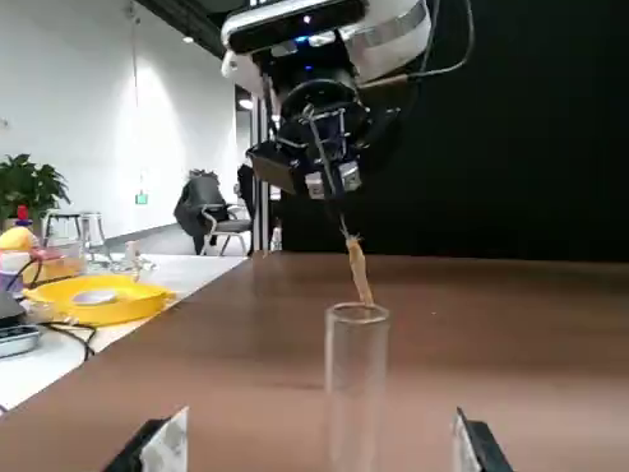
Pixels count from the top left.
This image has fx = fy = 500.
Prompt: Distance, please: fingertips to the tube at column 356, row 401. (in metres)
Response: 0.017

